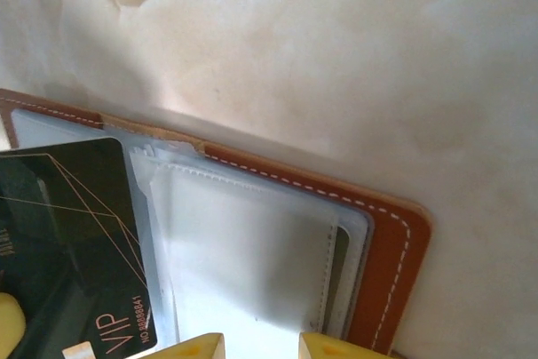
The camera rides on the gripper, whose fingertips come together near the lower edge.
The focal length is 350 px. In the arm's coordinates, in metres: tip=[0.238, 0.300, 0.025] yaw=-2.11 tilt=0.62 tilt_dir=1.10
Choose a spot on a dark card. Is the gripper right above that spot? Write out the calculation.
Dark card: at (58, 246)
Going straight down, the gripper lands at: (277, 332)
Offset right in the image: about -0.056 m
Offset up in the image: about 0.022 m
Image right, in the arm's axes = (cos(yaw), sin(yaw)) = (cos(-2.11), sin(-2.11)) = (-0.513, -0.858)
Image up, in the arm's axes = (-sin(yaw), cos(yaw)) = (0.858, -0.513)
Move = offset right * image right + offset up * image up = -0.056 * (-0.513, -0.858) + 0.022 * (0.858, -0.513) = (0.048, 0.037) m
Goal = tip + move = (0.238, 0.300) + (0.048, 0.037) = (0.286, 0.337) m
Distance to move = sqrt(0.048^2 + 0.037^2) = 0.061 m
Lined up (within 0.02 m)? 0.061 >= 0.02, so no
